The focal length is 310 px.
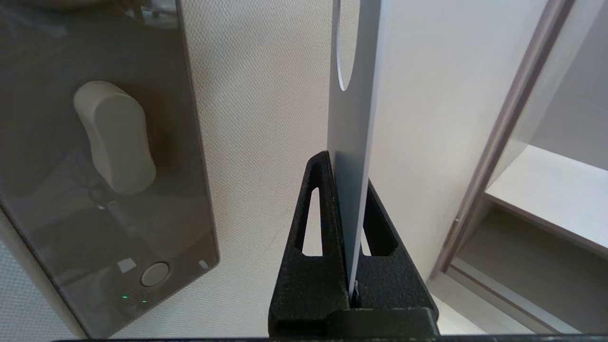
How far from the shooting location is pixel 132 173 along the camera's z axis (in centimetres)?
11.0

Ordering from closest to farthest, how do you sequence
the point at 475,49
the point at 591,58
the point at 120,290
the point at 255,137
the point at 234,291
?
the point at 120,290 → the point at 255,137 → the point at 234,291 → the point at 475,49 → the point at 591,58

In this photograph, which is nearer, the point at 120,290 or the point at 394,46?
the point at 120,290

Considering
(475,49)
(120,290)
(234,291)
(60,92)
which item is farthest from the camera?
(475,49)

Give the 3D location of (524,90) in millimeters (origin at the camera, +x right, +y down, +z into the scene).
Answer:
(536, -200, 723)

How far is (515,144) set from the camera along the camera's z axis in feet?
3.004

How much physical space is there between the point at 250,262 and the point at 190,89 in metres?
0.167

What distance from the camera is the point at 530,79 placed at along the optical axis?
709mm

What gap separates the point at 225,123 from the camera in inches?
6.94

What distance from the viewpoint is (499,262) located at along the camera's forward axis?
42.00 inches

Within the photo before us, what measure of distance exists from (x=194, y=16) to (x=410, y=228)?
535mm

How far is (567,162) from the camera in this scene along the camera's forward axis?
103.7 centimetres

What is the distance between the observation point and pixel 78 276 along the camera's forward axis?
12.9 cm

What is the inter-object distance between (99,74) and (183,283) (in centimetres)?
12.3

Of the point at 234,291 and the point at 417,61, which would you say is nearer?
the point at 234,291

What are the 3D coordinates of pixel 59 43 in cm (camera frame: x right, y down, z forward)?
(-7.4, -4.0, 9.5)

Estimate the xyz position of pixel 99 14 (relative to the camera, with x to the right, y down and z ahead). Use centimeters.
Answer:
(-6.4, -5.2, 9.9)

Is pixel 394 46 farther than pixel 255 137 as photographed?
Yes

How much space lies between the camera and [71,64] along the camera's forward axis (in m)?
0.099

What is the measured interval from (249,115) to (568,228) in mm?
965

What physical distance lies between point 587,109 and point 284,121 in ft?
4.082

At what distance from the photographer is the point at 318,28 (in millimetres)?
199

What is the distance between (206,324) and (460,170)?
63.9 centimetres
